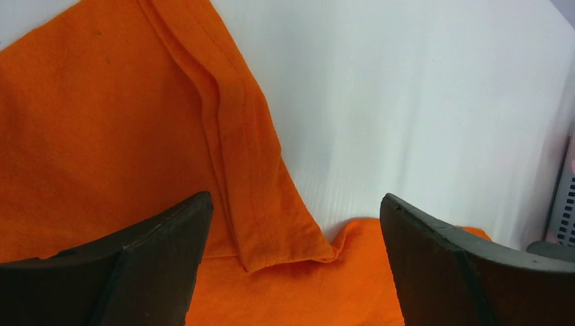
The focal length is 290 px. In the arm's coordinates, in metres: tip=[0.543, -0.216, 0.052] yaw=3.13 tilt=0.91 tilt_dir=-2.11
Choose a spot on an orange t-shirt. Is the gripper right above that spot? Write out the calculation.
Orange t-shirt: at (136, 127)
Spot straight below the gripper: (271, 192)
Error right in the image: about -0.066 m
Error up in the image: about 0.036 m
Image right, in the arm's axes = (cos(yaw), sin(yaw)) = (cos(3.13), sin(3.13)) = (-1.000, 0.012)
Image up, in the arm's axes = (-sin(yaw), cos(yaw)) = (-0.012, -1.000)
Move = error right * image right + error up * image up = -0.066 * (-1.000, 0.012) + 0.036 * (-0.012, -1.000) = (0.066, -0.037) m
Goal = tip + move = (0.543, -0.216) + (0.066, -0.037) = (0.609, -0.253) m
Length of the move = sqrt(0.066^2 + (-0.037)^2) = 0.076 m
Lined up (within 0.02 m)? 0.076 >= 0.02, so no
